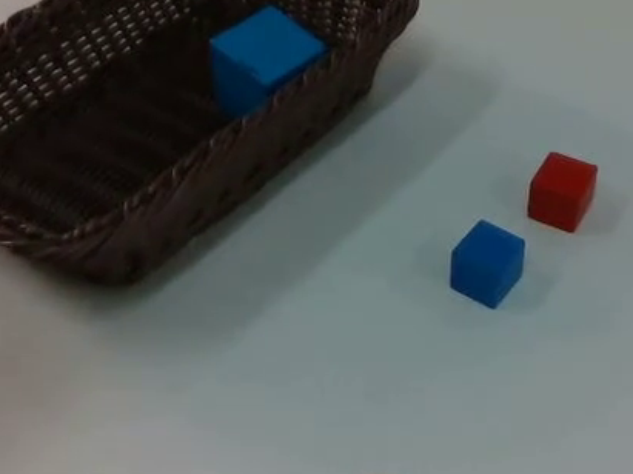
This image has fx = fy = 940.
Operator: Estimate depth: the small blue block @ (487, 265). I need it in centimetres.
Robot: Its depth is about 47.9 centimetres.
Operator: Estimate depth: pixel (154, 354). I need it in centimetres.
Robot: Its depth is about 48.6 centimetres.
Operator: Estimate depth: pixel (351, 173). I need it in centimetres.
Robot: Its depth is about 57.4 centimetres.
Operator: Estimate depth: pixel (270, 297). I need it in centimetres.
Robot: Its depth is about 50.8 centimetres.
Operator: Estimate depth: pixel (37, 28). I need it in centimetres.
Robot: Its depth is about 58.9 centimetres.
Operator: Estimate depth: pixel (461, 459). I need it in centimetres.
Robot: Its depth is about 43.1 centimetres.
